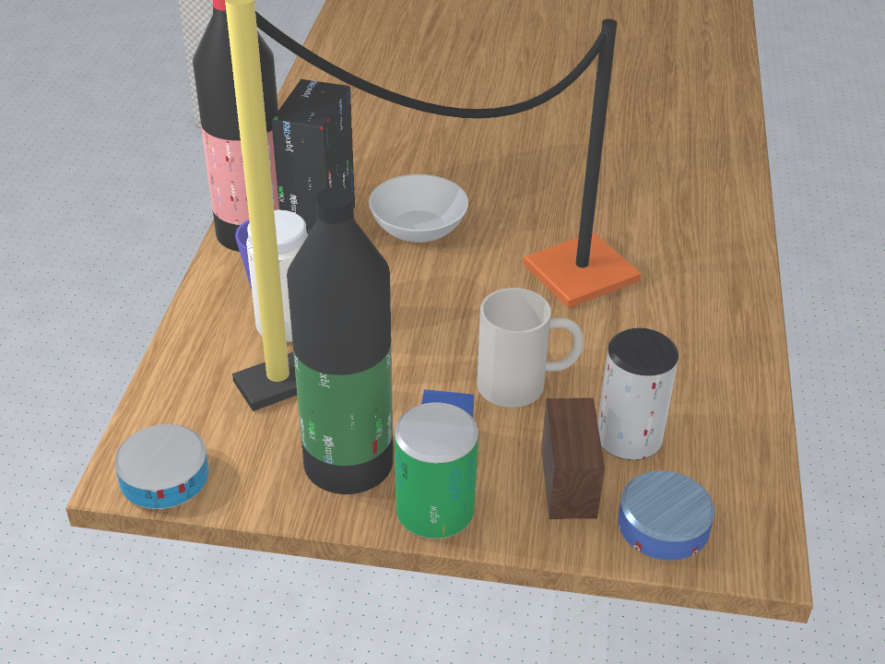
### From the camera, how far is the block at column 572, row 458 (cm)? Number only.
108.7

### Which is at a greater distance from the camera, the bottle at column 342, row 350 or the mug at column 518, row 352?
mug

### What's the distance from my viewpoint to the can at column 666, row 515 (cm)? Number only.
108.3

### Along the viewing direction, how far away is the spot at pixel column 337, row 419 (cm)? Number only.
107.6

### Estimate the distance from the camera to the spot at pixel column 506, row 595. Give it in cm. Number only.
196.8

